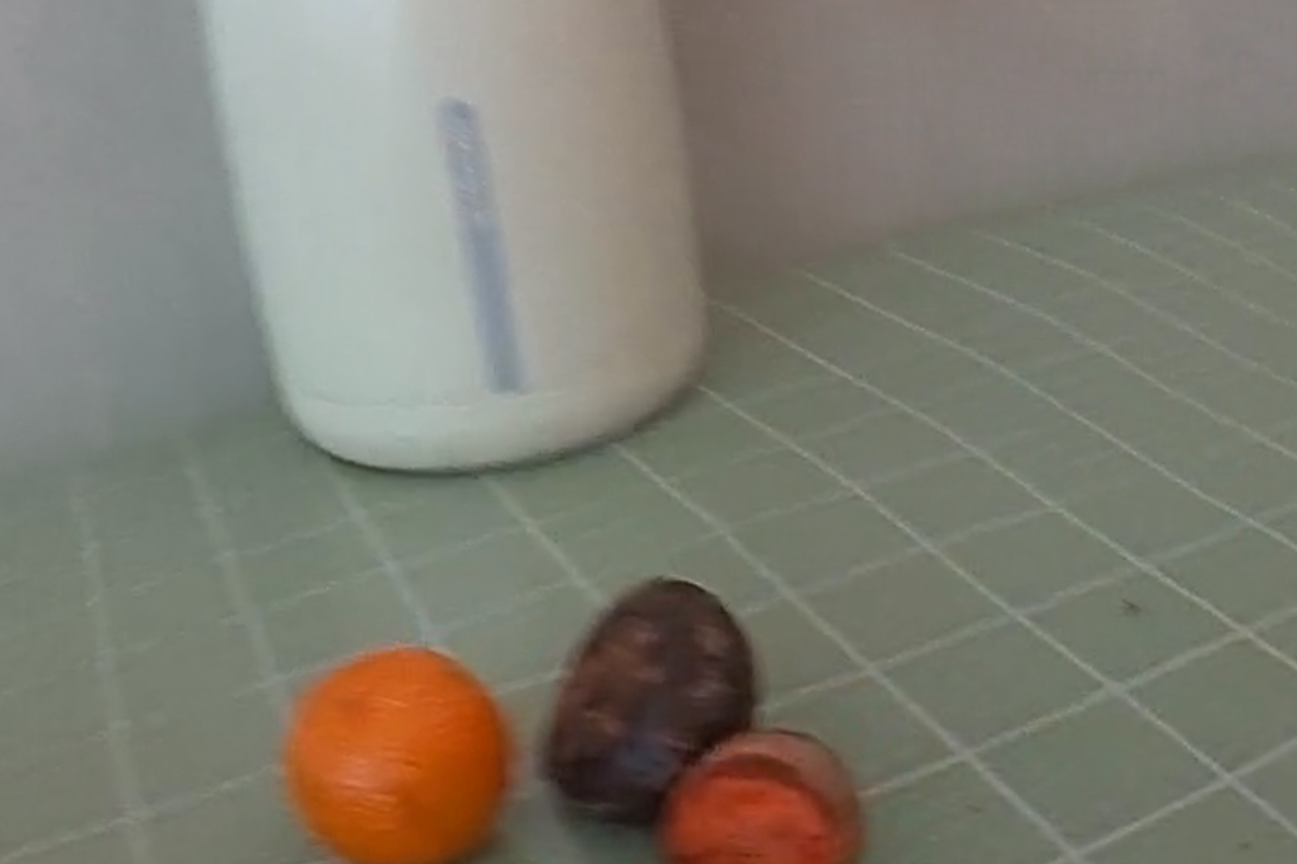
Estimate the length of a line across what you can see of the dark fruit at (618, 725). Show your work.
Real span ≈ 4.3 cm
Opposite edges: (556, 788), (730, 614)
Apparent span = √((730 - 556)² + (788 - 614)²) = 246 px
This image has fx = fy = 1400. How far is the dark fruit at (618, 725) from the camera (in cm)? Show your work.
Distance from the camera = focal length · real span / apparent span = 1400 · 4.3 / 246 = 24.5 cm
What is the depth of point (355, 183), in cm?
34.3
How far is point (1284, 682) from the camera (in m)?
0.247
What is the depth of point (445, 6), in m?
0.322
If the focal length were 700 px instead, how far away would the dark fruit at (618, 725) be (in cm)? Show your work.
Distance from the camera = focal length · real span / apparent span = 700 · 4.3 / 246 = 12.2 cm
